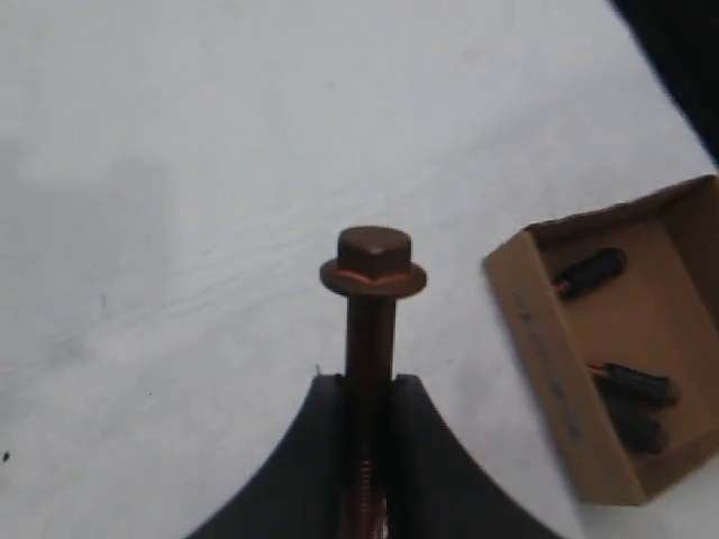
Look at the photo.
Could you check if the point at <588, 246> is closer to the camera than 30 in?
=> yes
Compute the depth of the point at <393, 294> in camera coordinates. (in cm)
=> 9.4
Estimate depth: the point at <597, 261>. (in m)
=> 0.312
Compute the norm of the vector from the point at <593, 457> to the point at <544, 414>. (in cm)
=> 3.4
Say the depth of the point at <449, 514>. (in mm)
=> 69
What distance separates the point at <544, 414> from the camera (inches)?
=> 11.6
